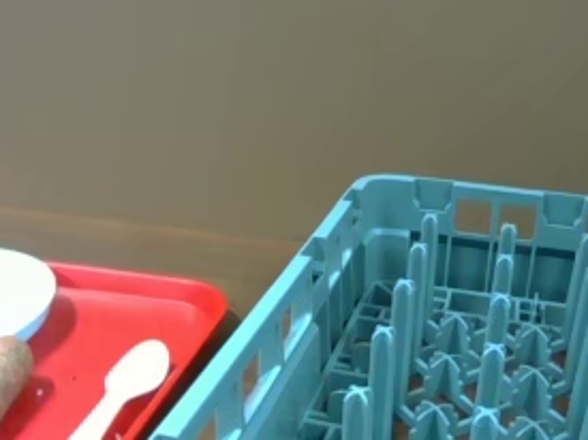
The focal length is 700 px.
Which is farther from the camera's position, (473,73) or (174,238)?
(174,238)

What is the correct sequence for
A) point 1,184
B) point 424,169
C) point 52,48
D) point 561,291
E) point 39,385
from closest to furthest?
point 39,385
point 561,291
point 424,169
point 52,48
point 1,184

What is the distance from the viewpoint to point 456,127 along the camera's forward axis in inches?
22.90

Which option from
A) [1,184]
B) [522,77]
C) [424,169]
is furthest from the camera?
[1,184]

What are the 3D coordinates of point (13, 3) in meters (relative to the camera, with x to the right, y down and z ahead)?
(-0.240, -0.187, 0.654)

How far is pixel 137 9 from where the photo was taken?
2.048 feet

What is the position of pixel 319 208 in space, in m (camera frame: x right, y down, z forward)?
(0.026, -0.010, 0.642)

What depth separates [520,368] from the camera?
1.329ft

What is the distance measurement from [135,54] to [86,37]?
46mm

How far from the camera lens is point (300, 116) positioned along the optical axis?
61.6 centimetres

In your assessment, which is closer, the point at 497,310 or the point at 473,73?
the point at 497,310

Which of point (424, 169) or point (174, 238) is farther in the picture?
point (174, 238)

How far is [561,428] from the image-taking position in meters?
0.38

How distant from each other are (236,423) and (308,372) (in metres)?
0.10

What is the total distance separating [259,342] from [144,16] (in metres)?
0.40

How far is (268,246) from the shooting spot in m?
0.65

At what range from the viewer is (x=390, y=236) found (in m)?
0.51

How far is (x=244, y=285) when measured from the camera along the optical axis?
57.7 cm

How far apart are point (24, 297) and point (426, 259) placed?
11.16 inches

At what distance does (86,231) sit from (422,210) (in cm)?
33.3

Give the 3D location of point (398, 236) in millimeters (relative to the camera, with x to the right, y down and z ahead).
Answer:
(79, 12, 511)

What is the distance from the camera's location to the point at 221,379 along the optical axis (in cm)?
27.8

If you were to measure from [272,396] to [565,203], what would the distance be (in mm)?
269
